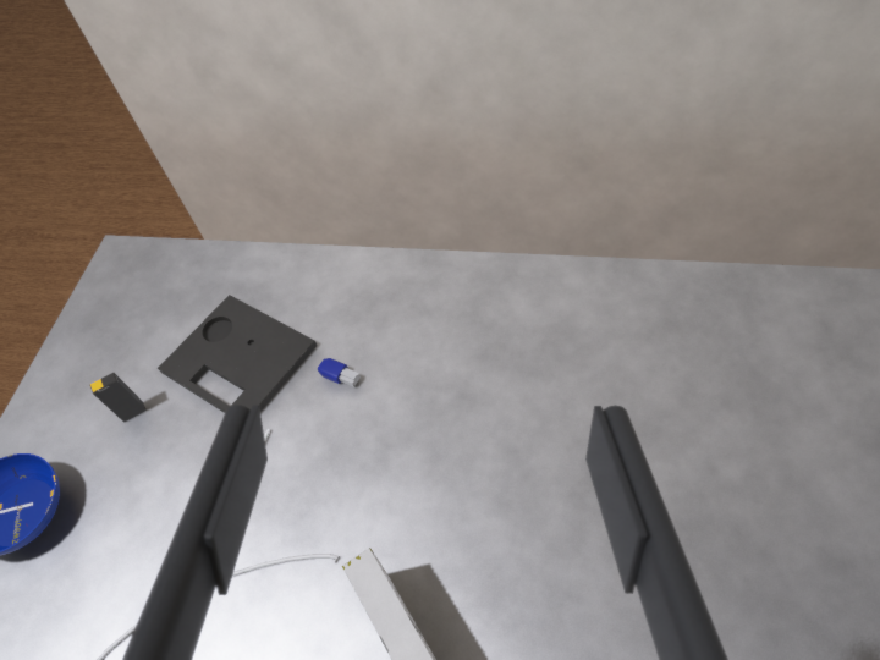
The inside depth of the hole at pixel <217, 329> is 0.7 cm.
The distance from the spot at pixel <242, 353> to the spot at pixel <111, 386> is 11.5 cm.
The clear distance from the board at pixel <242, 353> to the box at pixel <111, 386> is 3.1 cm.
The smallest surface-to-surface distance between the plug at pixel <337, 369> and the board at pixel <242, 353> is 2.2 cm.
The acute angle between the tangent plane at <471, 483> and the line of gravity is 90 deg.
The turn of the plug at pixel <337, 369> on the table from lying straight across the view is 28 deg.
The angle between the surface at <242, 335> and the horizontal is 1 deg.
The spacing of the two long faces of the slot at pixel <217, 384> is 2.0 cm.
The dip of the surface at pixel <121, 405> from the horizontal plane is 90 deg.
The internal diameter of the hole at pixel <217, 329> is 3.0 cm.
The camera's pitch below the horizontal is 55 deg.
